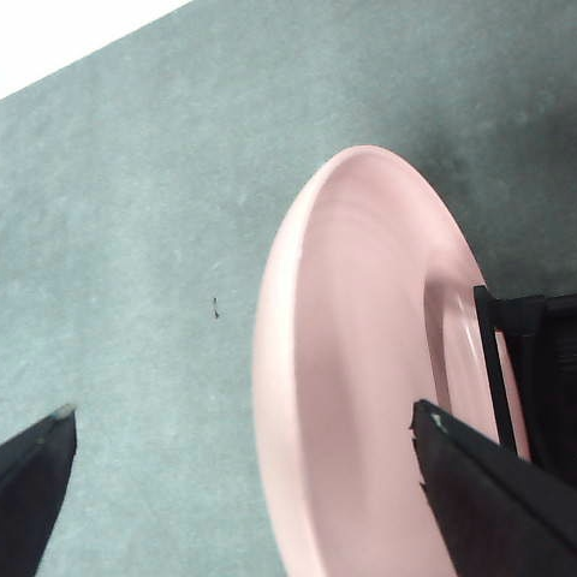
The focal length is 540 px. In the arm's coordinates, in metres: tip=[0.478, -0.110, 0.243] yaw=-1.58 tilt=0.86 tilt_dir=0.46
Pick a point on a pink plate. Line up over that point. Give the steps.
Pink plate: pixel (366, 323)
Where the gripper would land: (313, 438)
Gap right in the picture ~ 0.003 m
Gap up in the picture ~ 0.050 m
Picture right, in the arm's axes = (cos(yaw), sin(yaw)) = (cos(-1.58), sin(-1.58)) = (-0.009, -1.000)
Picture up, in the arm's axes = (-sin(yaw), cos(yaw)) = (1.000, -0.009)
Move = gap right * picture right + gap up * picture up = 0.003 * (-0.009, -1.000) + 0.050 * (1.000, -0.009) = (0.050, -0.003) m
Target = tip + move = (0.478, -0.110) + (0.050, -0.003) = (0.528, -0.113) m
Distance to move = sqrt(0.050**2 + (-0.003)**2) = 0.050 m
Lined up already (within 0.02 m)? 0.050 >= 0.02, so no
